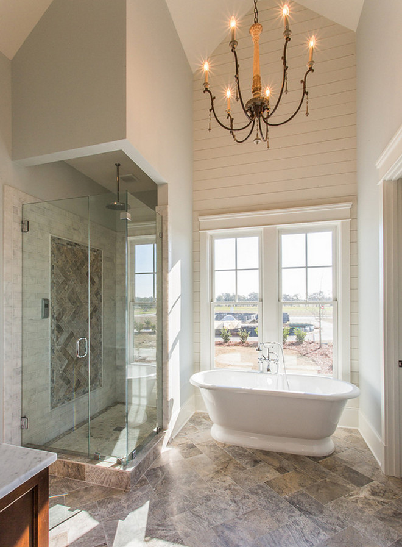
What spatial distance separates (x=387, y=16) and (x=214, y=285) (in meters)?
2.82

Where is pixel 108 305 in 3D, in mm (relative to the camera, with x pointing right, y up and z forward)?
(-754, -257, 2508)

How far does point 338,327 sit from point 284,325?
563 mm

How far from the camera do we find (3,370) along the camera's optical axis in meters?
2.28

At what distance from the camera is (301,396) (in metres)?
2.55

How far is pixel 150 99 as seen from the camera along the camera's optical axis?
8.48 feet

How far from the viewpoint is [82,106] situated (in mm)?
2252

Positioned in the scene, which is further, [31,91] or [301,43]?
[301,43]

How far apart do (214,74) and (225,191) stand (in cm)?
142

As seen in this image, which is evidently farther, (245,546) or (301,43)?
(301,43)

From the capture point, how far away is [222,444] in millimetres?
2867

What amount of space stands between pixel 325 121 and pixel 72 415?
3.84 metres

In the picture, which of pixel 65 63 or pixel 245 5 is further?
pixel 245 5

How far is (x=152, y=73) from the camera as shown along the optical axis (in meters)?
2.65

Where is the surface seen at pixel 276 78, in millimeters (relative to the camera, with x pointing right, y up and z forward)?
(846, 2192, 3473)

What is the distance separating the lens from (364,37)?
2920 mm

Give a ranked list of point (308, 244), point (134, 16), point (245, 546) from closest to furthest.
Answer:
point (245, 546)
point (134, 16)
point (308, 244)

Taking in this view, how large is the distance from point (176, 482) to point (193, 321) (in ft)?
5.73

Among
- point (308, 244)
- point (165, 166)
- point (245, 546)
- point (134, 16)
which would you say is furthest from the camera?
point (308, 244)

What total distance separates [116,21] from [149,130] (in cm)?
73

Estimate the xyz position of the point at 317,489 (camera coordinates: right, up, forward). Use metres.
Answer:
(0.84, -1.54, 2.21)

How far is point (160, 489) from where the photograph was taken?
7.23 feet

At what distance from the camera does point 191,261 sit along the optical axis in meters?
3.71
